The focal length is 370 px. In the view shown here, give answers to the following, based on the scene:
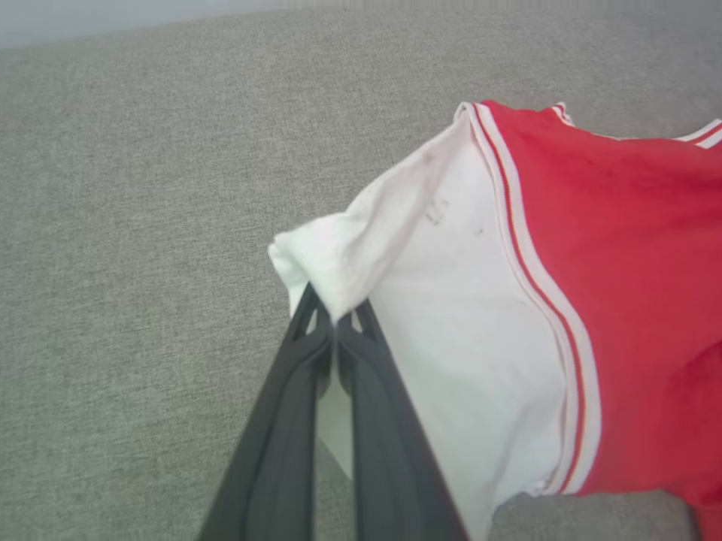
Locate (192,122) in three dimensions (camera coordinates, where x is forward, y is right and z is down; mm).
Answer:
(231, -110, -97)

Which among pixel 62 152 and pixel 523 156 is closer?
pixel 523 156

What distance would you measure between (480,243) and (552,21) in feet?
0.873

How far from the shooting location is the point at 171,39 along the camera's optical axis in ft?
0.897

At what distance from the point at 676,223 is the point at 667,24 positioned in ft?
0.863

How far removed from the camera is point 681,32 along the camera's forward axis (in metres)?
0.313

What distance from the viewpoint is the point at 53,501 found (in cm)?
14.9

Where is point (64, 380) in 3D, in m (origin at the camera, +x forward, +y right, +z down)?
(0.166, -0.140, 0.052)

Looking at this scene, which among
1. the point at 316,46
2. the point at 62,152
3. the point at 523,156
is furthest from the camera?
the point at 316,46

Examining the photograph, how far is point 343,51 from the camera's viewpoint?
0.271m

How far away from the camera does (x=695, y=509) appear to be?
0.170m

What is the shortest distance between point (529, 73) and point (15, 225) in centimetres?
35.0

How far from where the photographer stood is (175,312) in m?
0.181

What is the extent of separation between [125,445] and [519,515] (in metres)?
0.177

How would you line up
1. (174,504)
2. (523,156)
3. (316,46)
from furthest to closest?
1. (316,46)
2. (523,156)
3. (174,504)

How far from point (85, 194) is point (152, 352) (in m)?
0.108

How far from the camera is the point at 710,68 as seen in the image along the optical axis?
0.289 m

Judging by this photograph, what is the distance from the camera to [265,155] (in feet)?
0.727

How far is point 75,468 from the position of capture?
0.504 feet

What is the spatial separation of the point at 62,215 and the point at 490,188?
0.764ft

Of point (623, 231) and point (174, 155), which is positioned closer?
point (623, 231)

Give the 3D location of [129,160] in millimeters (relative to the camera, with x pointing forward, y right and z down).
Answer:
(216, -142, -68)

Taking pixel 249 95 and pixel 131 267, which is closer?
pixel 131 267
